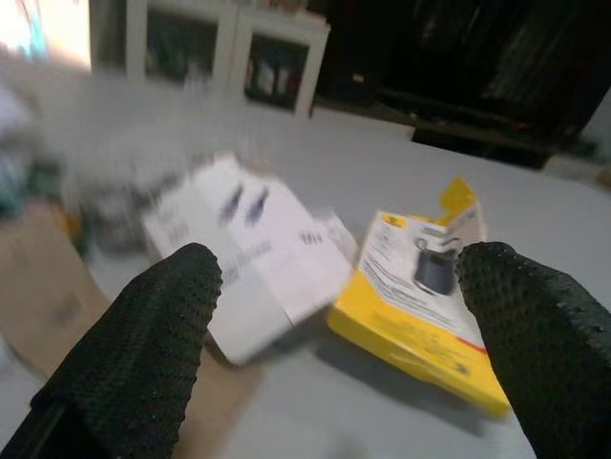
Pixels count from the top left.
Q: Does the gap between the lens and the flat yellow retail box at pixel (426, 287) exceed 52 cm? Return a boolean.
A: false
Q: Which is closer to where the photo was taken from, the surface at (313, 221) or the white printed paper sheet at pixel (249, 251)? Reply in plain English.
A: the white printed paper sheet at pixel (249, 251)
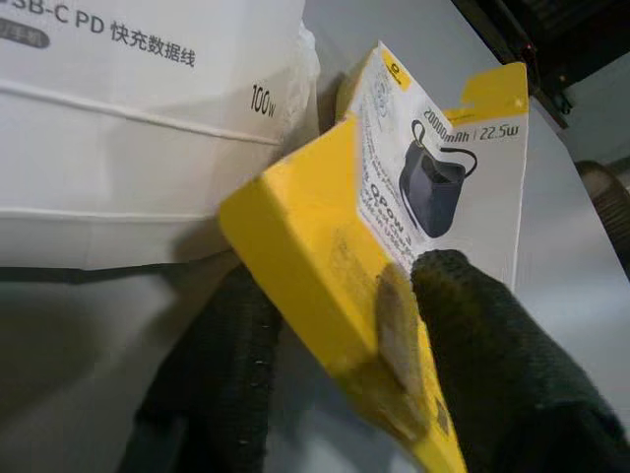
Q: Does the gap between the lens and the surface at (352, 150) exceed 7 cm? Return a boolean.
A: true
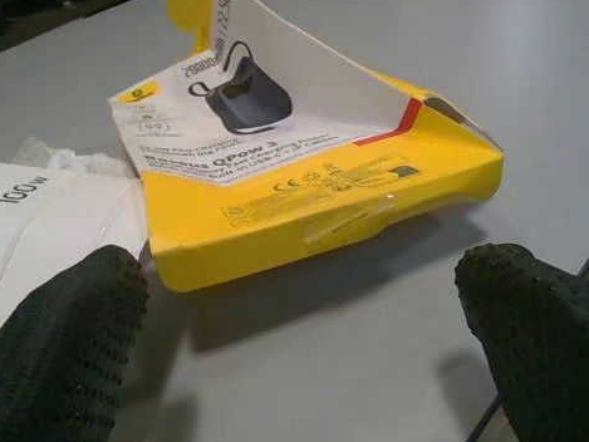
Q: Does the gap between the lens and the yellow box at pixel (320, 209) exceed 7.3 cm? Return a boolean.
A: true
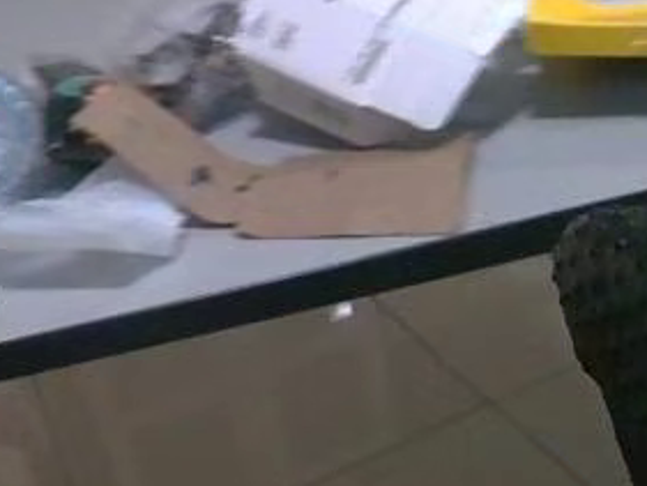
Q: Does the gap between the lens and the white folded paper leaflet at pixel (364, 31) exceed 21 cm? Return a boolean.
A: true
